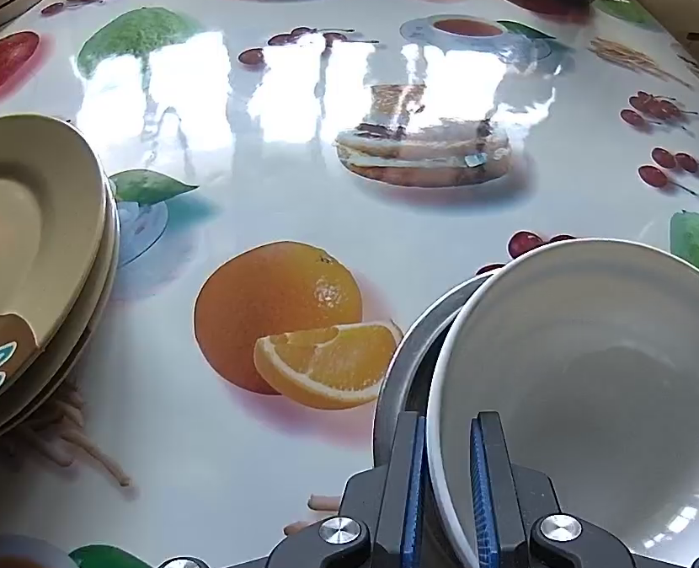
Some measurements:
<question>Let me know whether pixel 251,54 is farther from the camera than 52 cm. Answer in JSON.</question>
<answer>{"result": false}</answer>
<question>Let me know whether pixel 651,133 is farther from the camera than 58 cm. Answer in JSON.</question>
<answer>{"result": false}</answer>
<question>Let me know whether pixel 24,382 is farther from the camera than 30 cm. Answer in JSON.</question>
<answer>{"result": false}</answer>
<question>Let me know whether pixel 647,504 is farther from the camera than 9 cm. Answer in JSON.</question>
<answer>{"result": true}</answer>
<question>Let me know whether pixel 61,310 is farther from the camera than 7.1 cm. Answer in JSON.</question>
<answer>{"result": true}</answer>
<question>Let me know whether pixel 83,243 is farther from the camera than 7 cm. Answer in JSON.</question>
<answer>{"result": true}</answer>
